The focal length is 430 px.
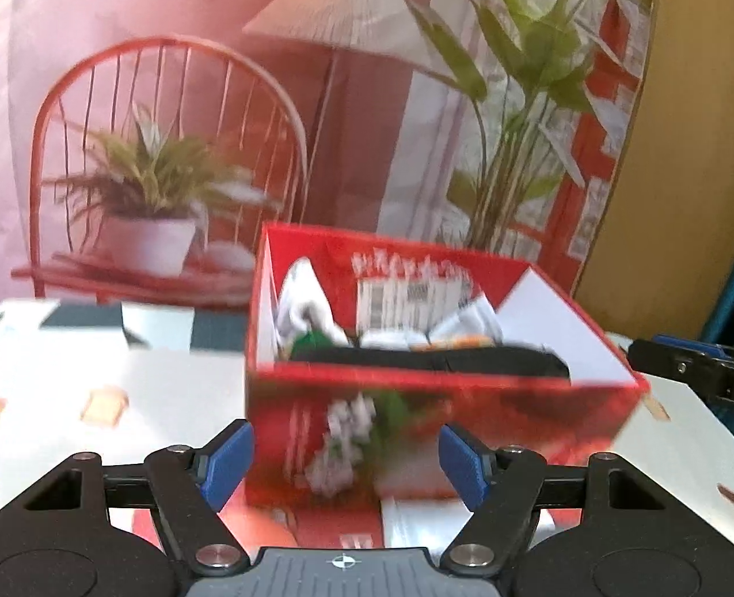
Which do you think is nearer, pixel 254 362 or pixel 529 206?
pixel 254 362

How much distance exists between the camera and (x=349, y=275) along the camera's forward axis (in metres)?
0.42

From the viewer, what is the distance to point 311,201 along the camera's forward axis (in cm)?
55.9

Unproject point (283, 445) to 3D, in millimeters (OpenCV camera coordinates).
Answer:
(-48, 85, 236)

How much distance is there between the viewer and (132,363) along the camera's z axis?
360 millimetres

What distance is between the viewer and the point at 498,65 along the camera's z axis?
1.650ft

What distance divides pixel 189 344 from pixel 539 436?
13.12 inches

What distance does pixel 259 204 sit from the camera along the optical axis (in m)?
0.55

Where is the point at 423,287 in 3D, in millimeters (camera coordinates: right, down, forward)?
(58, -11, 444)

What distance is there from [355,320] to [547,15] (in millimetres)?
500

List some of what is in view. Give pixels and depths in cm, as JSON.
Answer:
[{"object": "table", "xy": [65, 399], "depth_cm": 29.5}, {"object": "tan wall", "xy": [698, 168], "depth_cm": 55.7}, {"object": "red cardboard box", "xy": [497, 416], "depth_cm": 25.0}]

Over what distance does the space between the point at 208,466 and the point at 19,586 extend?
0.06m

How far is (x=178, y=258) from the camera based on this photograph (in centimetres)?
55.5

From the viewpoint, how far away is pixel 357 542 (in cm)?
25.3

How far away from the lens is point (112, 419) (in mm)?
294

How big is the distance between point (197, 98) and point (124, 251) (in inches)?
9.26

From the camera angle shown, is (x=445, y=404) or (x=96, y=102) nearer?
(x=445, y=404)

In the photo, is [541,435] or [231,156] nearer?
[541,435]
